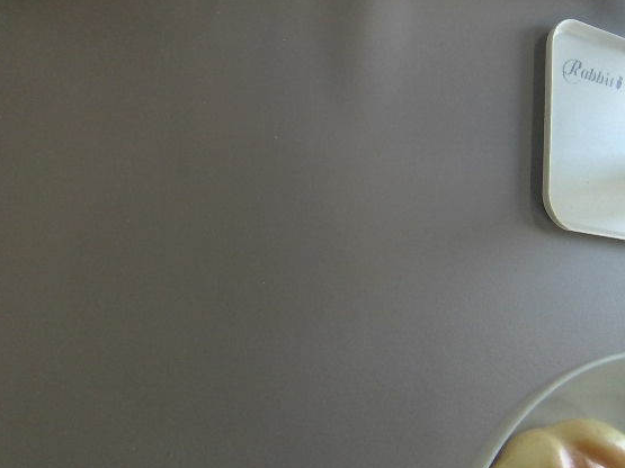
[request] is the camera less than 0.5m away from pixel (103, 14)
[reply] Yes
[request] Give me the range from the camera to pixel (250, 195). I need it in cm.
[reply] That's 40cm.
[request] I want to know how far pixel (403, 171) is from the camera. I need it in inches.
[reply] Pixel (403, 171) sits about 18in away.
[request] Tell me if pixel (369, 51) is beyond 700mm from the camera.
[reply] No
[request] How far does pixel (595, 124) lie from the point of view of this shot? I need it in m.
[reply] I'd say 0.55m.
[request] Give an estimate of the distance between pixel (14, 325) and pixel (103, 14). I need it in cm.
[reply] Straight line: 22cm.
